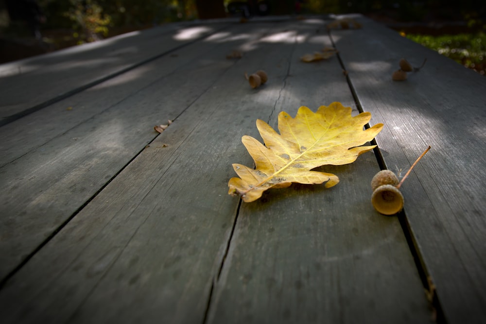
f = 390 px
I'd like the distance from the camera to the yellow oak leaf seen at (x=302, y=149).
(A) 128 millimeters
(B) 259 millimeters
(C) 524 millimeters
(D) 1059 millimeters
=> (B)
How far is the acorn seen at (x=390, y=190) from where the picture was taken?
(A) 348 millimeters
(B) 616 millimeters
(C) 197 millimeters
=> (C)
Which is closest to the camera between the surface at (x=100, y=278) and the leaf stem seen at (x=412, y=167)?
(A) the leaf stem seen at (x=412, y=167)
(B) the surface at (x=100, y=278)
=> (B)
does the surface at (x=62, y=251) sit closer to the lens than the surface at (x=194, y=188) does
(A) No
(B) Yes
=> (B)
